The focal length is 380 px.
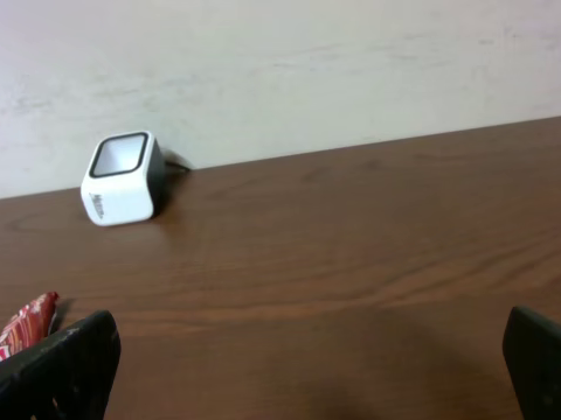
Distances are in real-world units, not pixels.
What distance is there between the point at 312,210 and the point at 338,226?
50 mm

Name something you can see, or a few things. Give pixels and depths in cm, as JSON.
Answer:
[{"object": "red-brown candy wrapper", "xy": [19, 334], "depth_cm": 33.5}, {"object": "white scanner", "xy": [120, 177], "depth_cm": 48.9}]

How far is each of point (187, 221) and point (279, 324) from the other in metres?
0.23

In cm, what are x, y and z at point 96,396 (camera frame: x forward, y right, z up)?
(8.6, -4.1, -4.1)

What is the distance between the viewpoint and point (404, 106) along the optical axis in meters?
0.56

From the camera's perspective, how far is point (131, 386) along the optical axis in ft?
0.95

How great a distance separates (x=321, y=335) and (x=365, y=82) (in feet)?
1.28

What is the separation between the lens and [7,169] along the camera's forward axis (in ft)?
2.12

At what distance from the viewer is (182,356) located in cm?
30.6

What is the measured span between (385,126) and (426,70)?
0.10 metres

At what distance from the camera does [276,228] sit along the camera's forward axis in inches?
17.19

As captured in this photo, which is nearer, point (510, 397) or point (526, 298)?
point (510, 397)

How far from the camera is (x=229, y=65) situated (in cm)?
54.4

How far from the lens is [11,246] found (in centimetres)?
52.0

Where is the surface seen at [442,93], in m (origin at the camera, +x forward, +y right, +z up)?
(0.547, 0.242, 0.173)

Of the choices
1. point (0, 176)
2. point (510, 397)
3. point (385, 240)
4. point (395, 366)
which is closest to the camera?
point (510, 397)

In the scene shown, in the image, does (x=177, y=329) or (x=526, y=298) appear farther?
(x=177, y=329)

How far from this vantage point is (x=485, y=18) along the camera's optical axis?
19.43 inches
